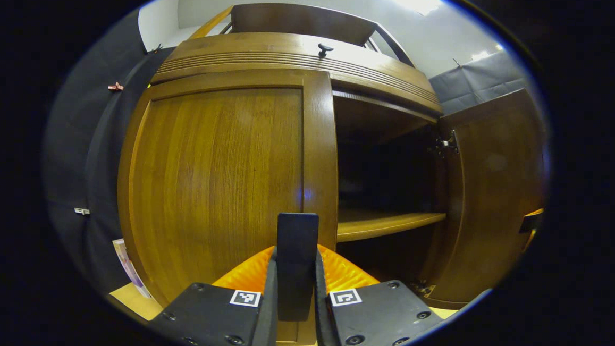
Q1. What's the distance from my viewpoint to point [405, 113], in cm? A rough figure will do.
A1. 25 cm.

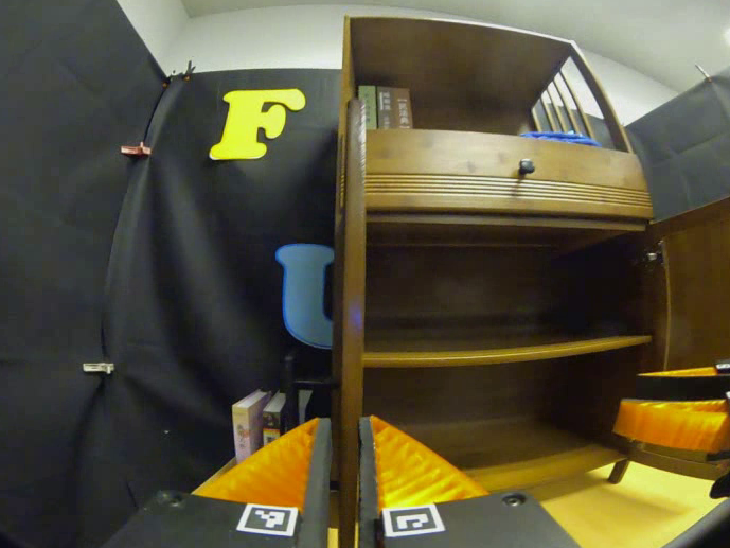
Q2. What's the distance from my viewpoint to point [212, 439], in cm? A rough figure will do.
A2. 78 cm.

